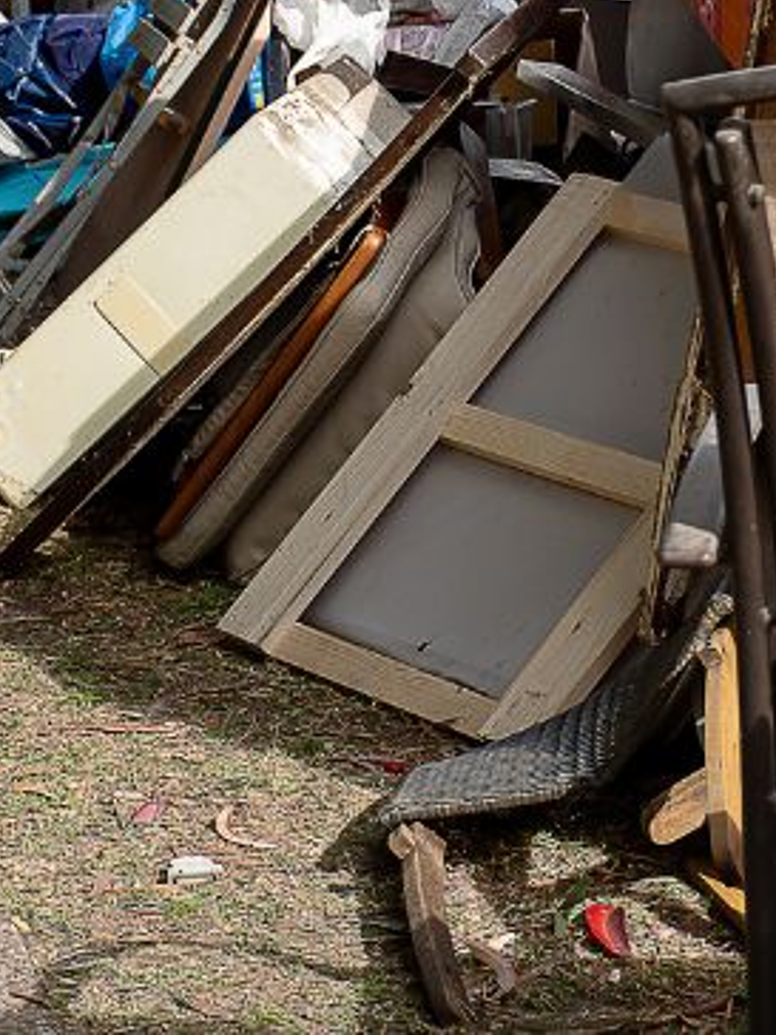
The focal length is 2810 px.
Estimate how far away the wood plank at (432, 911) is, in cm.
341.6
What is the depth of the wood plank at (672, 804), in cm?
361.7
